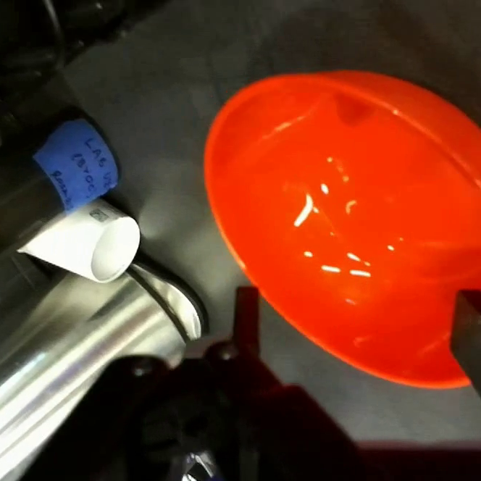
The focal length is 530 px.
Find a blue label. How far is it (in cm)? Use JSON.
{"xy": [77, 164], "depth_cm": 35.2}
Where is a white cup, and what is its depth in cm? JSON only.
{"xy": [88, 243], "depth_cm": 39.4}
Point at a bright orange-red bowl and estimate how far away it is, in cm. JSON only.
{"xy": [342, 203], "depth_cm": 24.5}
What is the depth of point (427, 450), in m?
0.094
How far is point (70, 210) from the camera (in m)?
0.364
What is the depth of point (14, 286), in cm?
57.7
